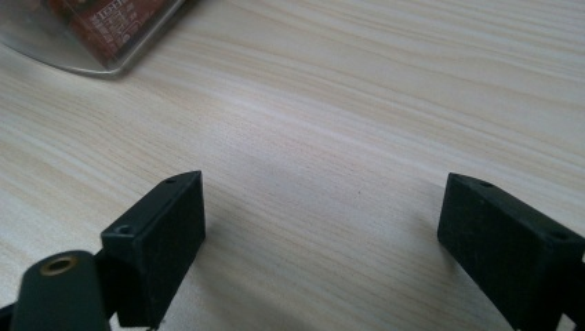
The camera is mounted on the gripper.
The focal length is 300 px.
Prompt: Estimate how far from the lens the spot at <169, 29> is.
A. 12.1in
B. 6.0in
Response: B

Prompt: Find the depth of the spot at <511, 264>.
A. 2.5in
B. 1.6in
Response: A

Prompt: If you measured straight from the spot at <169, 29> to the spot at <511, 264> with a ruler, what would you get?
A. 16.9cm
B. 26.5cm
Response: A

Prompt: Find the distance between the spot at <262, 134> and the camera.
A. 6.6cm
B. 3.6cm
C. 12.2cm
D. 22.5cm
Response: C

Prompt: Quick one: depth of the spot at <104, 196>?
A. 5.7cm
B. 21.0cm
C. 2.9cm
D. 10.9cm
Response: D

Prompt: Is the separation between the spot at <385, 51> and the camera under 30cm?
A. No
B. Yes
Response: B

